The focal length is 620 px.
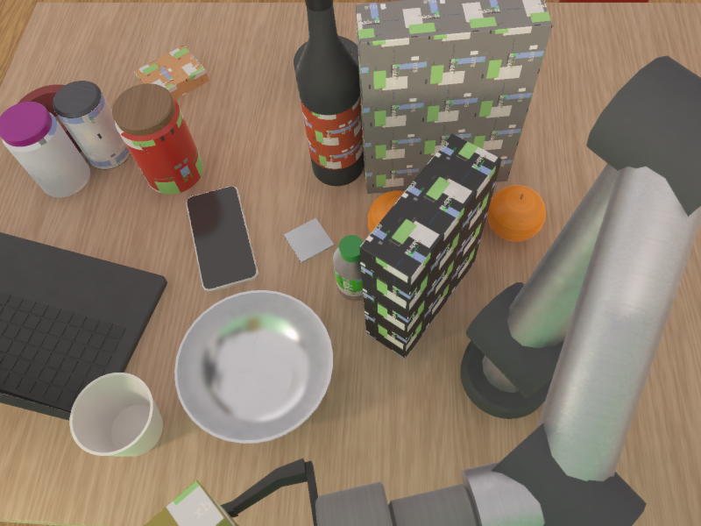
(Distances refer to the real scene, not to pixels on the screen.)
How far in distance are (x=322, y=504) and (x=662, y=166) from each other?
0.340 metres

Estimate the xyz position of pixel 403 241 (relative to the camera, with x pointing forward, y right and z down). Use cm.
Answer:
(58.6, 5.0, -2.0)

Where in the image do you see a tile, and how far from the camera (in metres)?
[308, 240], 0.846 metres

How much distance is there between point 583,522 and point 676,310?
17.20 inches

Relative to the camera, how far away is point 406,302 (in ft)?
2.034

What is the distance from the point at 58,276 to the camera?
83.0 centimetres

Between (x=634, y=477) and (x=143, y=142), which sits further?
(x=143, y=142)

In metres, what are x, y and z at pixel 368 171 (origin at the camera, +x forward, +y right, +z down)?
(0.834, 0.024, -0.123)

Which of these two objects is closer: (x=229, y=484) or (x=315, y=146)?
(x=229, y=484)

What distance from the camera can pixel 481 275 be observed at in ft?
2.662

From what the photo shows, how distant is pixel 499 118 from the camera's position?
0.759 meters

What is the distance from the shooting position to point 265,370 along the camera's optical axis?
761mm

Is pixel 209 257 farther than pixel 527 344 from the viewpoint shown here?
Yes

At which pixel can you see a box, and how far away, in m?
[426,244], 0.583 m

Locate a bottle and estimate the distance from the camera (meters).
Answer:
(349, 268), 0.736 meters

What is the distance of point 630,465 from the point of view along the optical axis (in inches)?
27.22

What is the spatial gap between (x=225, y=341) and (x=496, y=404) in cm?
33.4

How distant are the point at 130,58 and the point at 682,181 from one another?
0.907 m

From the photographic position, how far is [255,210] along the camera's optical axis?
87.8cm

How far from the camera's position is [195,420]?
68.0 centimetres
